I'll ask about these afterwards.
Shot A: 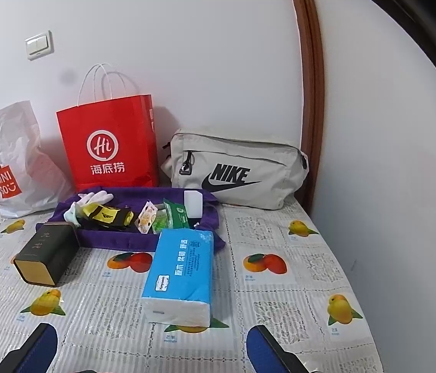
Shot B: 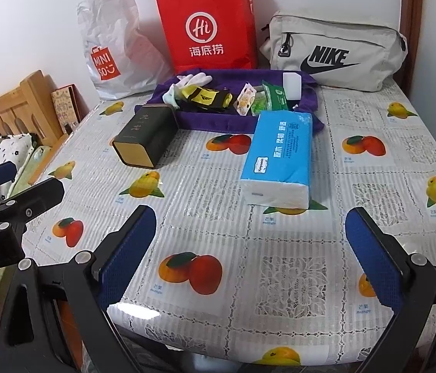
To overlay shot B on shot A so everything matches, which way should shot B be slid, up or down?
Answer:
down
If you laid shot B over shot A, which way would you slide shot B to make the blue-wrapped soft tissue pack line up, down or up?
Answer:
down
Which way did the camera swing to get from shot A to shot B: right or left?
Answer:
left
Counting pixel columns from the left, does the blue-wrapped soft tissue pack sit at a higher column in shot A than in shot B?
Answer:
no
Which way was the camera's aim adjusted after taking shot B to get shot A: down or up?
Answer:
up
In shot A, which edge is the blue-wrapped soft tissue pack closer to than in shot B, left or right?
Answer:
left
